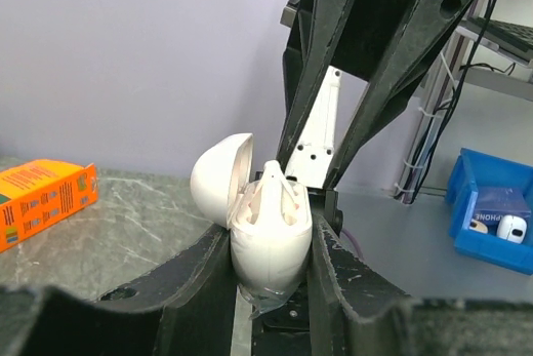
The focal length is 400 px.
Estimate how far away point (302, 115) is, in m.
0.156
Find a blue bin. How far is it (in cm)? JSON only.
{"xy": [469, 170], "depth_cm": 72.2}
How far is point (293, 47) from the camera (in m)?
0.200
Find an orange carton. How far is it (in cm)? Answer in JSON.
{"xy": [11, 204], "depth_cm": 50.0}
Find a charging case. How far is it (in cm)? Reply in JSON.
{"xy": [264, 212], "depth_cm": 11.3}
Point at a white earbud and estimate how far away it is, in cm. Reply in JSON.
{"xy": [513, 227], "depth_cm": 71.6}
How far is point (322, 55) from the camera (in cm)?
15.2
